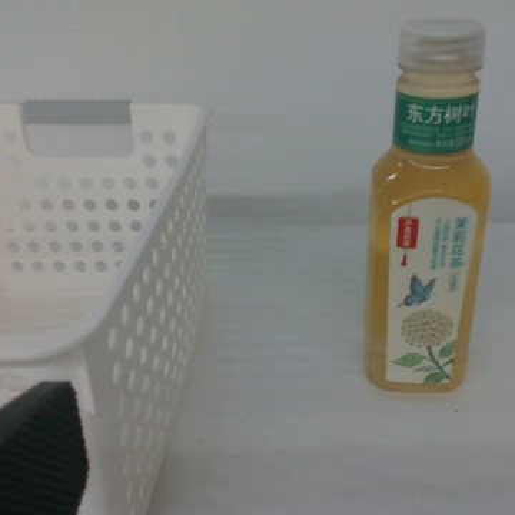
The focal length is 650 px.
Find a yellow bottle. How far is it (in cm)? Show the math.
Position in the image: (427, 215)
Edges: (371, 202), (489, 208)
Span in the image = sqrt((489 - 371)**2 + (208 - 202)**2) = 118 px
Real span ~ 5.7 cm
Distance from the camera = focal length * real span / span in the image = 650 * 5.7 / 118 = 31.4 cm
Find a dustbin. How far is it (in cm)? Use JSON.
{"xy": [39, 299], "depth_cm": 47.1}
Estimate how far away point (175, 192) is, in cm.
30.7
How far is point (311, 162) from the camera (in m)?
0.60
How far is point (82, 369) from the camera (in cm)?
20.8
